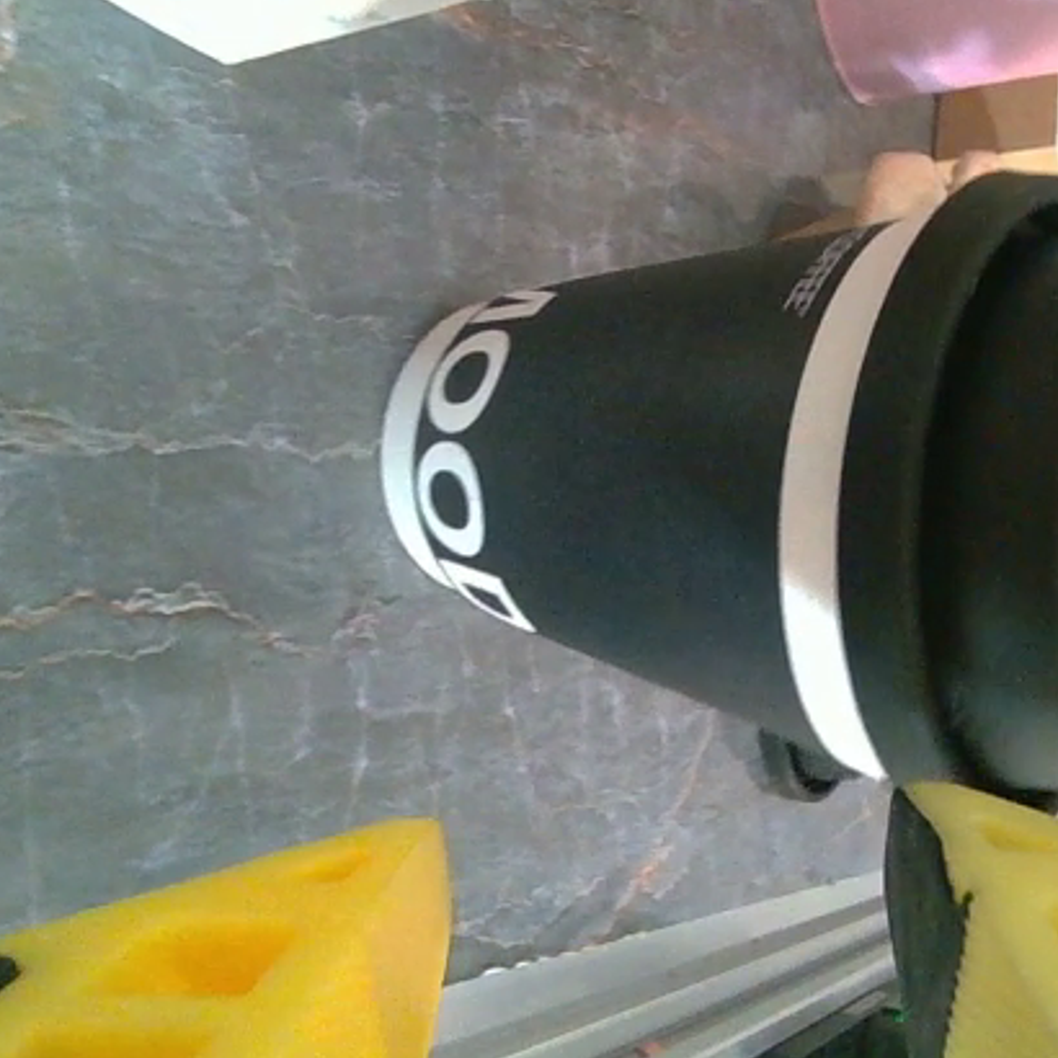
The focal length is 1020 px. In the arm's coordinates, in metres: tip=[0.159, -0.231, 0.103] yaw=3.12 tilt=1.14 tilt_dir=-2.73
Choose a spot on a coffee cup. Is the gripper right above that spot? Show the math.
Coffee cup: at (667, 517)
Going straight down, the gripper lands at: (64, 712)
Error right in the picture ≈ 0.038 m
Error up in the picture ≈ 0.025 m
Picture right, in the arm's axes = (cos(yaw), sin(yaw)) = (cos(3.12), sin(3.12)) = (-1.000, 0.022)
Picture up, in the arm's axes = (-sin(yaw), cos(yaw)) = (-0.022, -1.000)
Move = error right * picture right + error up * picture up = 0.038 * (-1.000, 0.022) + 0.025 * (-0.022, -1.000) = (-0.039, -0.024) m
New position = tip + move = (0.159, -0.231) + (-0.039, -0.024) = (0.120, -0.255) m
Distance to move = sqrt((-0.039)^2 + (-0.024)^2) = 0.046 m
Lined up (within 0.02 m)? 0.046 >= 0.02, so no
